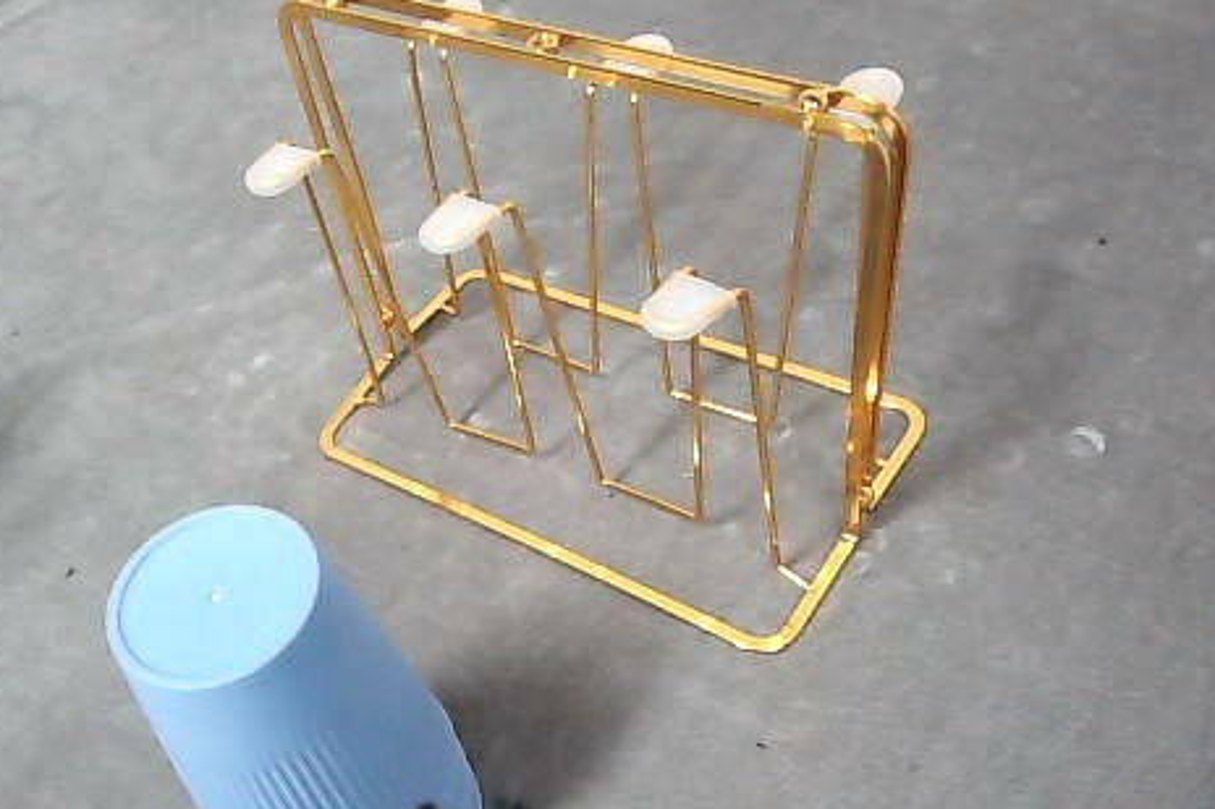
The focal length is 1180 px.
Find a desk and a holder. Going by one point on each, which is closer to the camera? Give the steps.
Desk: at (1072, 802), depth ≈ 36.3 cm
Holder: at (684, 310), depth ≈ 32.6 cm
Compare the depths: 32.6 < 36.3
Closer to the camera: holder
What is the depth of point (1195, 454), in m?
0.42
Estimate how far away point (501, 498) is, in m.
0.48
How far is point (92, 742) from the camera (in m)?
0.46
